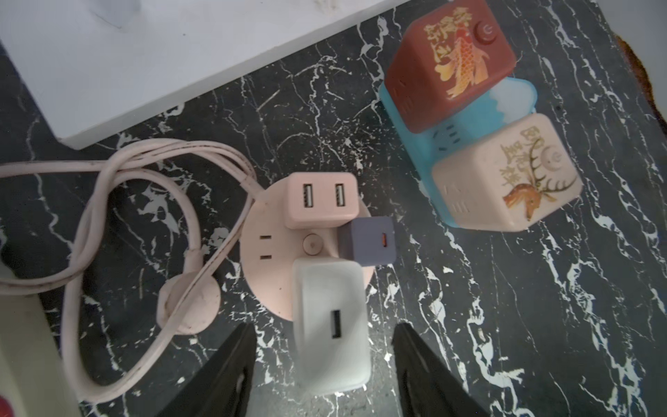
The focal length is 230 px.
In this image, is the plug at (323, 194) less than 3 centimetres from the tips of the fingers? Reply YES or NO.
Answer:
NO
